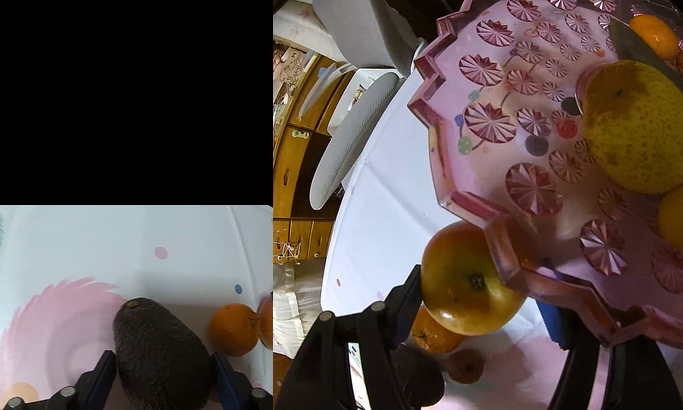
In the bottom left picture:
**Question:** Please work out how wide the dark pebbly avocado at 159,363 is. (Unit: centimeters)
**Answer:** 5.3

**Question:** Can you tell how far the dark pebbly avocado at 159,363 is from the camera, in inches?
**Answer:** 3.6

